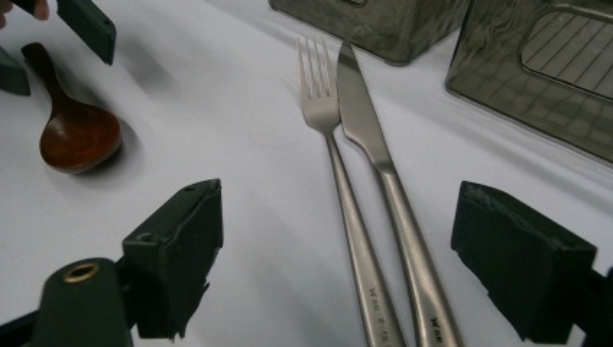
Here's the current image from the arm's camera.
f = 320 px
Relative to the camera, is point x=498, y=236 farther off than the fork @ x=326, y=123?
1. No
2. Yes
1
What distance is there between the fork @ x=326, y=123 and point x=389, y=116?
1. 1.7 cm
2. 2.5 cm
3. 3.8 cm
3
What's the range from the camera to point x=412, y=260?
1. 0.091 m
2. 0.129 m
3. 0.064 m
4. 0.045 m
2
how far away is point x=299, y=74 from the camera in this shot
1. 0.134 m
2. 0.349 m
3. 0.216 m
3
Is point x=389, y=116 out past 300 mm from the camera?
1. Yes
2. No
2
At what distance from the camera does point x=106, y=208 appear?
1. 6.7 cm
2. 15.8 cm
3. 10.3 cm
2
